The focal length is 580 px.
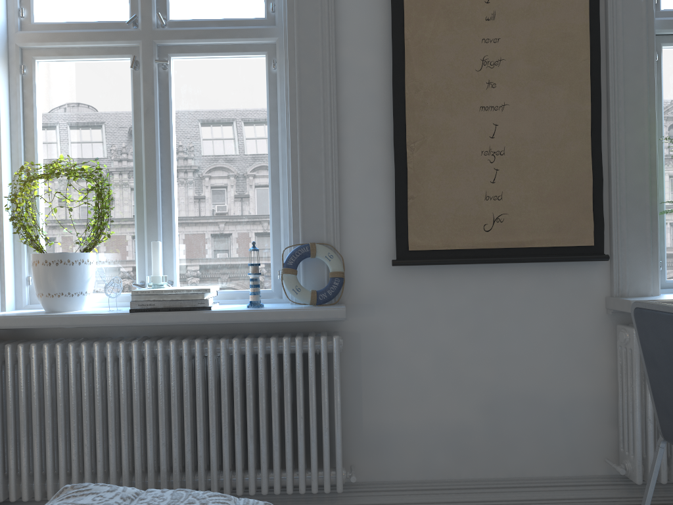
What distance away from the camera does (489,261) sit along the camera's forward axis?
6.92 feet

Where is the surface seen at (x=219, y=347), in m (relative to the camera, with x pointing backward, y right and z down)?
(-2.04, -0.41, 0.30)

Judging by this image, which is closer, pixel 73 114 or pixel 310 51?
pixel 310 51

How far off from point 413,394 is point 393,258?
0.51m

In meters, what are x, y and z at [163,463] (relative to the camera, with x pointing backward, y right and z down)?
(-2.01, -0.59, 0.69)

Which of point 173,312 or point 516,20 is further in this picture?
point 516,20

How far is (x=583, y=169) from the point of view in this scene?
2.12m

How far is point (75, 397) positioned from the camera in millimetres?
2005

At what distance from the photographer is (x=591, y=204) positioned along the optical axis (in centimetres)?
212

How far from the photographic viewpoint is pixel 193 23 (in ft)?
7.34

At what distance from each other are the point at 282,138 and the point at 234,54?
1.25ft

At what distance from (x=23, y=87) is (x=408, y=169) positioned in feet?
4.94

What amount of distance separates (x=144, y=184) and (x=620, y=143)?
178 cm

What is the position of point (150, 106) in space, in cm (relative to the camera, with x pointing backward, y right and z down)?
(-221, -70, -59)

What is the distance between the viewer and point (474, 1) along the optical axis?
2100 mm

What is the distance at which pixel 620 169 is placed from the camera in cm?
214

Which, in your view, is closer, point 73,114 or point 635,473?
point 635,473

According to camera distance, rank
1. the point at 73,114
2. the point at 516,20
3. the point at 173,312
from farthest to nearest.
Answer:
the point at 73,114, the point at 516,20, the point at 173,312

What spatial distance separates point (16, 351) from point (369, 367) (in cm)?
125

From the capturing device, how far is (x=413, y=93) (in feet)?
6.91

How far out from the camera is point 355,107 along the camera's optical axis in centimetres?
215

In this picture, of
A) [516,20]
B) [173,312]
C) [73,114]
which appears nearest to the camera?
[173,312]

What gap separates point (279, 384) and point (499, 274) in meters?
0.90
